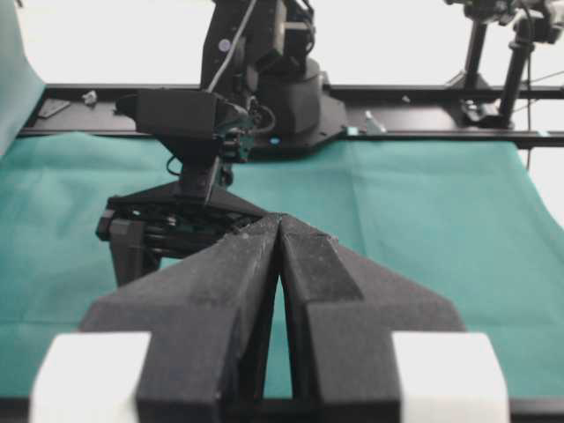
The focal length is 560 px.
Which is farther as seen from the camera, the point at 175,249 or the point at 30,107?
the point at 30,107

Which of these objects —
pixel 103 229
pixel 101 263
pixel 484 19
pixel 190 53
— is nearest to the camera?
pixel 103 229

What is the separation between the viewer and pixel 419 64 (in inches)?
34.68

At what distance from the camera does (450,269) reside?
516mm

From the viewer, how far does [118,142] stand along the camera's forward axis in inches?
25.98

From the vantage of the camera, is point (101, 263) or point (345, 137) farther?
point (345, 137)

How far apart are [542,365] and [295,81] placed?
0.40m

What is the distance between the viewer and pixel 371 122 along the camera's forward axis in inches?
29.34

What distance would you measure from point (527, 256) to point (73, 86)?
60.2 cm

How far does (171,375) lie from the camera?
0.05m

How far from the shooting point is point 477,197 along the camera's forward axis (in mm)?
607

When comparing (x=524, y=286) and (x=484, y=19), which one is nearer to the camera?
(x=524, y=286)

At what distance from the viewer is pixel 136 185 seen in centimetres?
60.0

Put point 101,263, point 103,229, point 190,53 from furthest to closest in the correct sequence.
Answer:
1. point 190,53
2. point 101,263
3. point 103,229

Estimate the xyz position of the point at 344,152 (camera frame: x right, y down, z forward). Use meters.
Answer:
(0.087, -0.068, 0.675)

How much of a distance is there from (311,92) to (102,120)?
267 mm

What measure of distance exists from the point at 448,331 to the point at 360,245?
48.0cm

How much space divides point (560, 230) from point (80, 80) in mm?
650

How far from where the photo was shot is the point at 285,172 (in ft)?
2.10

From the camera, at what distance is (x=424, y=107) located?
0.79 meters

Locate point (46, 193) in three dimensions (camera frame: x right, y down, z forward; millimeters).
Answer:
(-234, -16, 581)

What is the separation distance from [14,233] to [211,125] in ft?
1.01

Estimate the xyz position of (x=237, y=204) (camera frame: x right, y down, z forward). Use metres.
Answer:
(-0.021, -0.002, 0.350)
